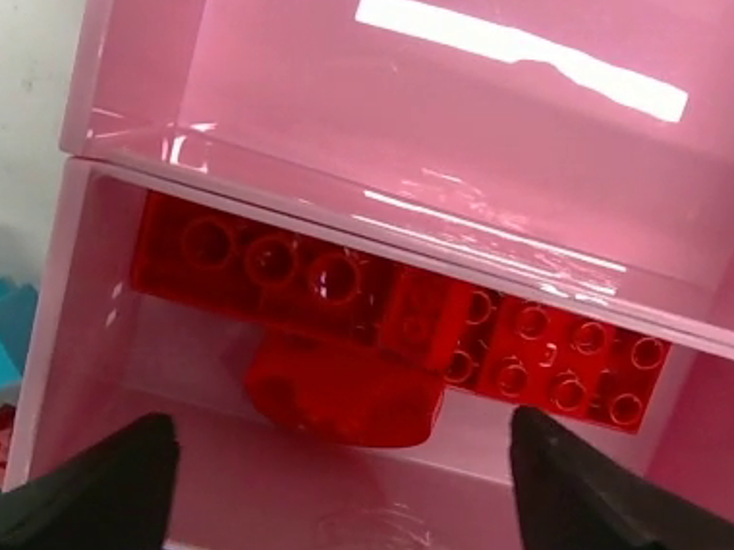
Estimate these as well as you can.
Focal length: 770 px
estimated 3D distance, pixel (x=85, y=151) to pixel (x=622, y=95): 140 millimetres
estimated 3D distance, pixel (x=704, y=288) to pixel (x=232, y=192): 146 millimetres
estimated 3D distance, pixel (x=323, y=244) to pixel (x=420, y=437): 57 millimetres
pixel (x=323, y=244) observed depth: 188 millimetres
